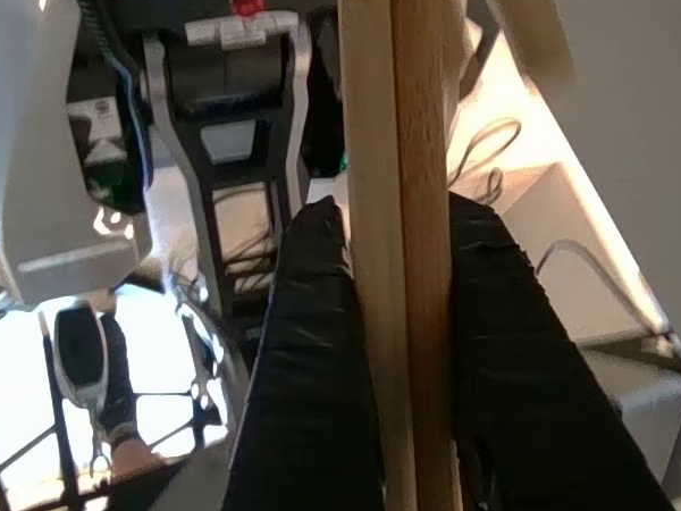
z offset the surface at (223,128) from the surface at (245,38): 11 cm
depth to the surface at (201,58): 69 cm
3D distance between the surface at (11,459) and the surface at (245,38): 130 cm
the surface at (11,459) camera range: 159 cm
the surface at (282,50) camera distance: 72 cm
